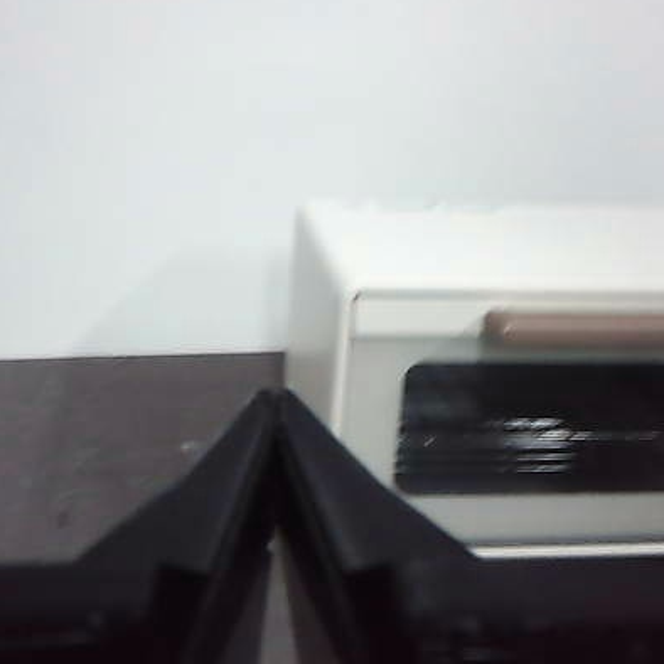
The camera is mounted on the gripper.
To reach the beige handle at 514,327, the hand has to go right.
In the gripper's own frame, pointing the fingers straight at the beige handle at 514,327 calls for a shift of 12.5 centimeters to the right and 10.2 centimeters down.
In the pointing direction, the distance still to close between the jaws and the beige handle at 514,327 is 25.7 centimeters.
